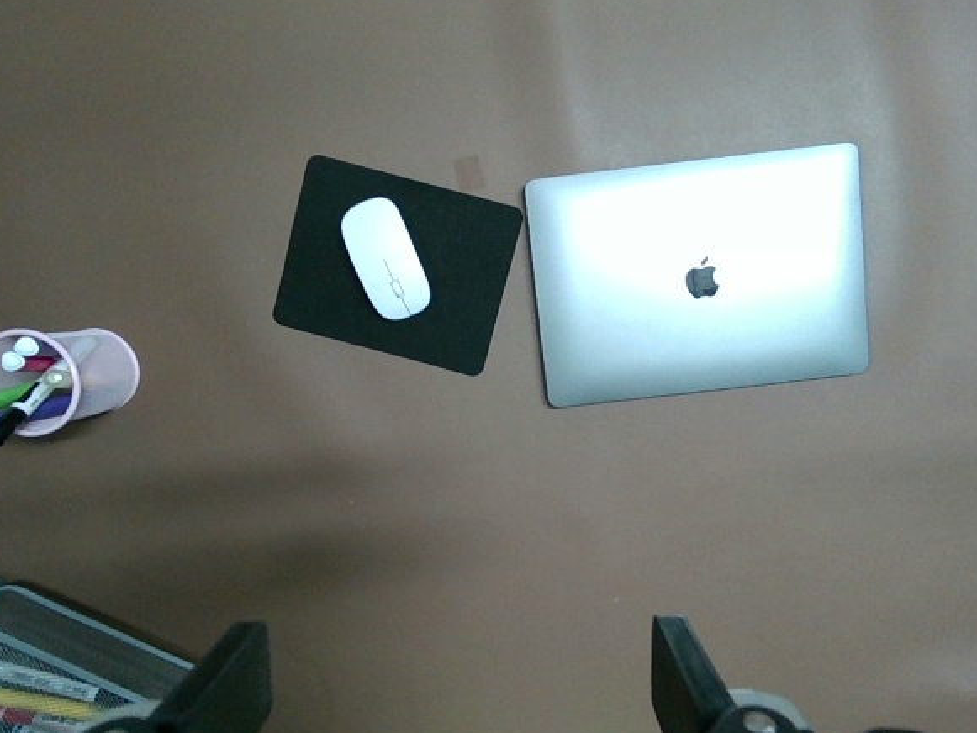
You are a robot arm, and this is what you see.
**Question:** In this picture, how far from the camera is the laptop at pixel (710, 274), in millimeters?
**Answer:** Looking through the camera, the laptop at pixel (710, 274) is about 599 mm away.

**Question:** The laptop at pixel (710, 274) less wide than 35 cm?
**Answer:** Yes.

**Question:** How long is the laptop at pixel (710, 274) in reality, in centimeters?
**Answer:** The actual length of the laptop at pixel (710, 274) is close to 29.9 cm.

